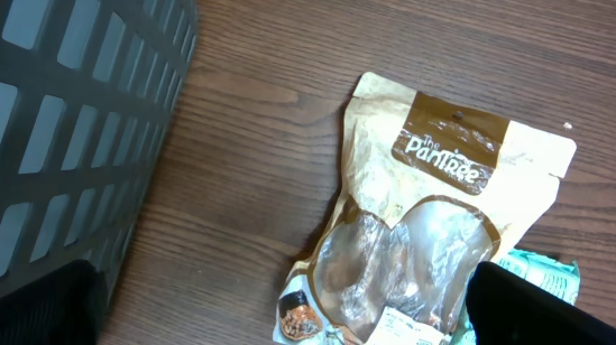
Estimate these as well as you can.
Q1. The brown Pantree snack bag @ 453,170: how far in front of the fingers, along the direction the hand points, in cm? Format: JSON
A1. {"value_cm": 15.9}

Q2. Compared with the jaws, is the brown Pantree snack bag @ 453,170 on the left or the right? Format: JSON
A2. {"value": "right"}

